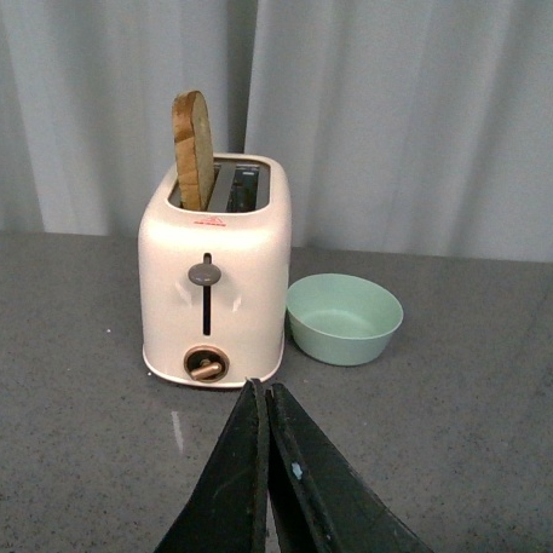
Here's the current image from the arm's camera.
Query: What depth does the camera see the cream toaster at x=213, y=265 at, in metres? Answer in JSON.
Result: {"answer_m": 0.353}
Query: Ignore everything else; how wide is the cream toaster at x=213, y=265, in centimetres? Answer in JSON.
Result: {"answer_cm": 11.9}
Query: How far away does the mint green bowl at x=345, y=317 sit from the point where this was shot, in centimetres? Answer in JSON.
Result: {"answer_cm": 55.4}
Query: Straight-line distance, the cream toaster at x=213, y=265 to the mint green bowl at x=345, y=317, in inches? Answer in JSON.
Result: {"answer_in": 10.0}
